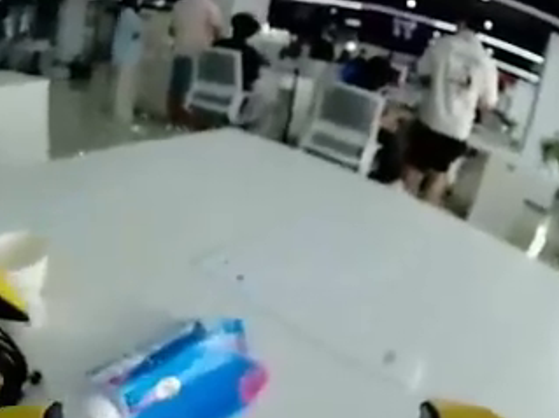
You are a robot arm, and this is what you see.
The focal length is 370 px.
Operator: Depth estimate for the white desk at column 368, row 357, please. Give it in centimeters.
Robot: Its depth is about 35.8 centimeters.
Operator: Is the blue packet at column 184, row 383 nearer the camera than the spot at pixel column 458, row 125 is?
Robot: yes
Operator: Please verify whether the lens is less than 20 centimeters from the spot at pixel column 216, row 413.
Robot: no
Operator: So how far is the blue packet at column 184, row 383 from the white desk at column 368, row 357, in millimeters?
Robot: I get 200 millimeters.
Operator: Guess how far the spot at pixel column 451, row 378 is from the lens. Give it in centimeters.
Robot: It's roughly 34.7 centimeters from the lens.
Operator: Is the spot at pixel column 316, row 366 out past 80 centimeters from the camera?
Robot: no
